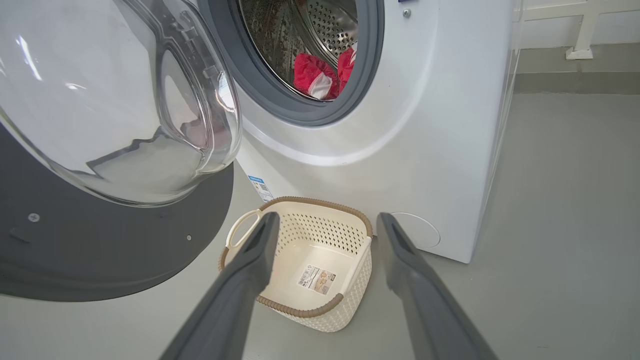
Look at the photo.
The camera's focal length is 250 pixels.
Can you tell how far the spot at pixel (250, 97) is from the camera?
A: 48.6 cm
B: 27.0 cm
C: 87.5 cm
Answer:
A
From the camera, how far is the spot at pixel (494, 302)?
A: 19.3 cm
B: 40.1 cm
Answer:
B
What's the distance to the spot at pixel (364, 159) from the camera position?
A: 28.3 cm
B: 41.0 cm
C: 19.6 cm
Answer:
B
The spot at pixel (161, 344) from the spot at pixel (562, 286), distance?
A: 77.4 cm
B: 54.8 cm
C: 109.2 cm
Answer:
A
